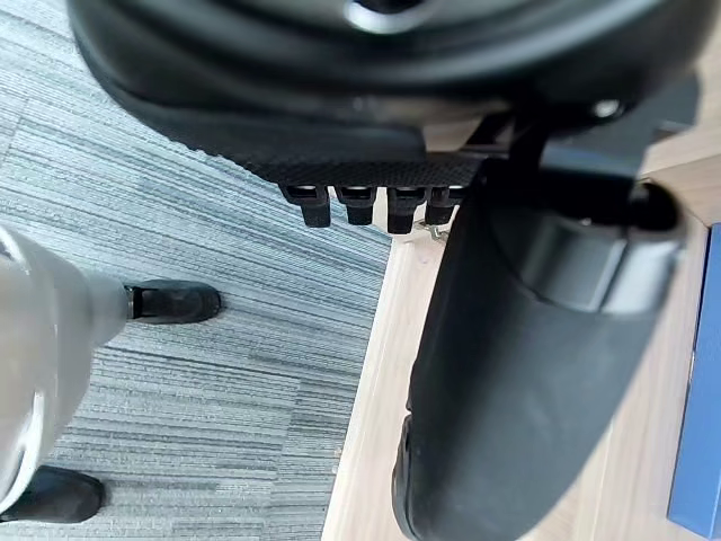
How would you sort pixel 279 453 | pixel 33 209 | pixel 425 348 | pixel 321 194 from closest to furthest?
pixel 425 348
pixel 321 194
pixel 33 209
pixel 279 453

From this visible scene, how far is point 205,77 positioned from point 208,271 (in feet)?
1.899

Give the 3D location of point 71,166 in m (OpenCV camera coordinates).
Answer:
(-0.440, -0.172, 0.485)

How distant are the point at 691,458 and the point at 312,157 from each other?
458 millimetres

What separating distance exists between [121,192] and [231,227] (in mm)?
159

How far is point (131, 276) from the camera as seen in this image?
0.516 metres

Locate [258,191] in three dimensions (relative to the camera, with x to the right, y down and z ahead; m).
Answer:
(-0.210, -0.169, 0.603)

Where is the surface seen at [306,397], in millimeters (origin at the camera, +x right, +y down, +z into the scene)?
(-131, 211, 637)

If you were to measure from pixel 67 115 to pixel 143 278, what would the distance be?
0.254m

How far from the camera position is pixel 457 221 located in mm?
63

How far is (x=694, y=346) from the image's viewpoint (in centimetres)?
34.2

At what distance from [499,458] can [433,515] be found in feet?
0.074

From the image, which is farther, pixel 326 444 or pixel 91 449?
pixel 326 444

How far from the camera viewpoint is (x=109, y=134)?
0.506 meters

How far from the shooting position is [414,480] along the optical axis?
0.075m

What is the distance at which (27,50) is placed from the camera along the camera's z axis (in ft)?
1.510

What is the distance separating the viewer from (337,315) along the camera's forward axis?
0.668 metres

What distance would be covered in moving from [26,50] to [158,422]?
1.880 ft

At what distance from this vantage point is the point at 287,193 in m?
0.114

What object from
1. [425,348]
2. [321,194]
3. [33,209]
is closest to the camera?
[425,348]

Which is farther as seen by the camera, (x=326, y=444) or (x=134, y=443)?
(x=326, y=444)

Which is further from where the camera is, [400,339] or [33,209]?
[400,339]

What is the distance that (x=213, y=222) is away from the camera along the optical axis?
57.0cm
